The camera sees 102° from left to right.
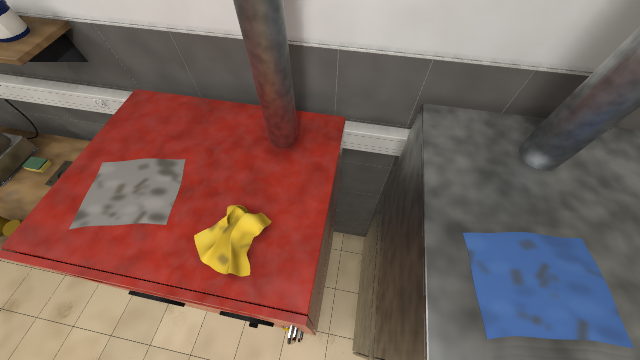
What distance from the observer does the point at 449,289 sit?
515mm

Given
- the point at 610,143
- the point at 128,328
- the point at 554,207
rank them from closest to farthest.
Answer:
the point at 554,207, the point at 610,143, the point at 128,328

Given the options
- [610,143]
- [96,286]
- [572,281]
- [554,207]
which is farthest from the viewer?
[96,286]

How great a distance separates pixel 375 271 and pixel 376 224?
0.278 meters

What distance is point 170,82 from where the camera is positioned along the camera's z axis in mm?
1025

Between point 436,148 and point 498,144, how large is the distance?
173mm

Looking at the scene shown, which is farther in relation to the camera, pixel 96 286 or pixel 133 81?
pixel 96 286

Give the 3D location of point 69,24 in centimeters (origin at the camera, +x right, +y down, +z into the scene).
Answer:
(-85.5, -53.0, 88.4)

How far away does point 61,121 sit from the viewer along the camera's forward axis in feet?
4.694

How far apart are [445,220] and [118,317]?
2.162 m

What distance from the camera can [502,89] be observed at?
0.786 metres

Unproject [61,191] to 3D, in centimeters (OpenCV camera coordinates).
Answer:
(-69.4, 3.1, 69.6)

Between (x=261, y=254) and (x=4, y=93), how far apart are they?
5.172ft

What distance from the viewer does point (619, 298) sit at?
505 mm

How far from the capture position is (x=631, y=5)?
57.1 centimetres

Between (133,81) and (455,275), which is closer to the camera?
(455,275)

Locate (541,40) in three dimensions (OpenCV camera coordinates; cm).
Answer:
(56.5, -35.6, 66.1)

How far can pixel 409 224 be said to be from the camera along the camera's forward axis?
2.352ft

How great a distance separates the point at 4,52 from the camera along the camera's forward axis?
2.552ft

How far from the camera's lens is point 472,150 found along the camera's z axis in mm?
699

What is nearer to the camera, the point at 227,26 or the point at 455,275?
the point at 455,275

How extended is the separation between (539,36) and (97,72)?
59.69 inches

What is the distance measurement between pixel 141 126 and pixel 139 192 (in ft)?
0.830
